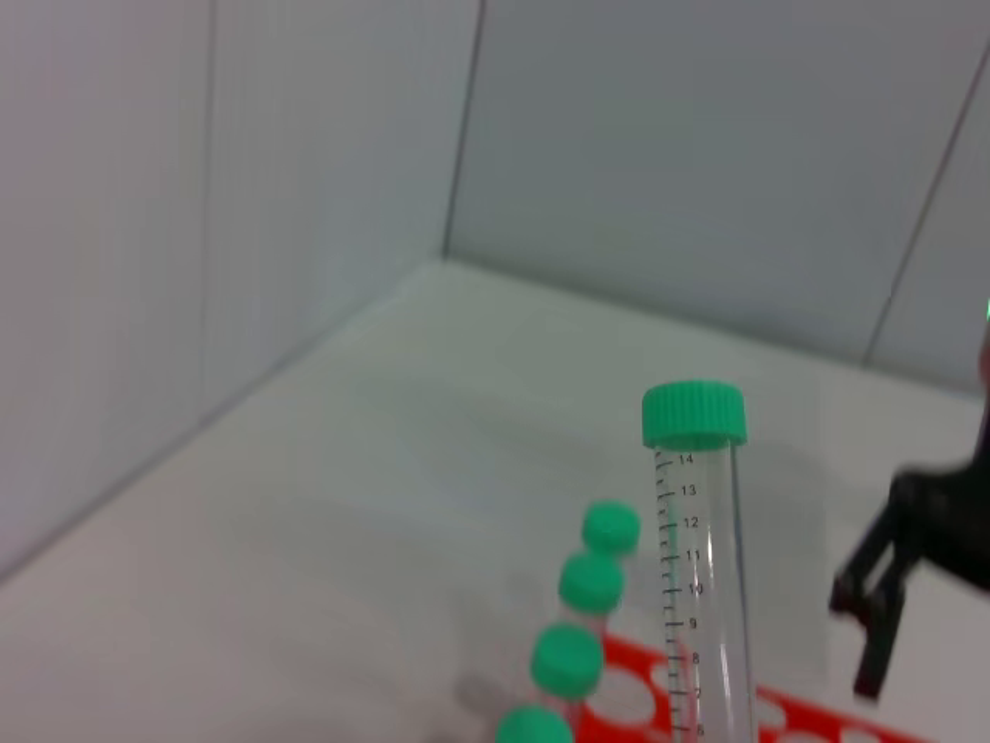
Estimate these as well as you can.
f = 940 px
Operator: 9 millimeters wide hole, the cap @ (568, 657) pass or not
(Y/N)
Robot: N
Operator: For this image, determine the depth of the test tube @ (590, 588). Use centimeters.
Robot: 30.5 centimeters
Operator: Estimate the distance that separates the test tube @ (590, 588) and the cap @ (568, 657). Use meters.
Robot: 0.034 meters
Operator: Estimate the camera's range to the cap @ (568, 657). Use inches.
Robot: 10.8 inches
